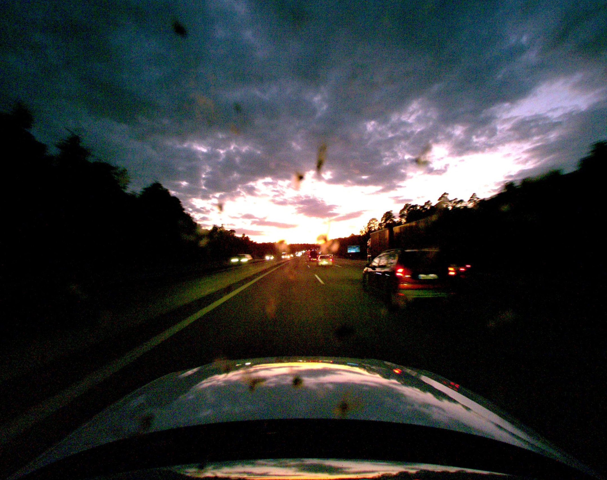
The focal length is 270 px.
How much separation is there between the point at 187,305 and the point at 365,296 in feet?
19.9

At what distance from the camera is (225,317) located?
6.71m

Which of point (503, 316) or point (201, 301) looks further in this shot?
point (201, 301)

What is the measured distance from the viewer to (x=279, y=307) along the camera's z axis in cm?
791

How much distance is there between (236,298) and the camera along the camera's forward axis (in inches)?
384

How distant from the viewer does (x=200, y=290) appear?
10.00m

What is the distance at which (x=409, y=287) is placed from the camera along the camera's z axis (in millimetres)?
6680

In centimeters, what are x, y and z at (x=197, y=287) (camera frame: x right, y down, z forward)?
(-389, 172, 985)

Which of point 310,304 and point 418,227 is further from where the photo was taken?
point 418,227

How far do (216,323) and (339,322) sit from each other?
2789 millimetres

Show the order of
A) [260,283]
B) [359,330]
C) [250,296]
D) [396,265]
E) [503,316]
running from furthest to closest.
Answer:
1. [260,283]
2. [250,296]
3. [396,265]
4. [503,316]
5. [359,330]

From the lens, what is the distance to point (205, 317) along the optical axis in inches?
261

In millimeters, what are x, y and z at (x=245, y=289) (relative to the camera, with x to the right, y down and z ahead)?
(-2631, 2213, 12187)

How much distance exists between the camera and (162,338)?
494 centimetres

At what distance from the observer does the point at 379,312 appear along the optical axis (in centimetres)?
719

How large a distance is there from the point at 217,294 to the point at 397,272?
22.9ft

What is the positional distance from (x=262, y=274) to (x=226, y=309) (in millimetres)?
14664

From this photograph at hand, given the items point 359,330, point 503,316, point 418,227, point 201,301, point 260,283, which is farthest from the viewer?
point 418,227

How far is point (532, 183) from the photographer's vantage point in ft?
158

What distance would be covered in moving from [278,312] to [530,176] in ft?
214

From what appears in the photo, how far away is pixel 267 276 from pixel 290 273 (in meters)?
2.87

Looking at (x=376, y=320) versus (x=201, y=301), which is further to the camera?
(x=201, y=301)

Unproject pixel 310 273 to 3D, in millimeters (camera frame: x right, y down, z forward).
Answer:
(587, 2724, 22643)
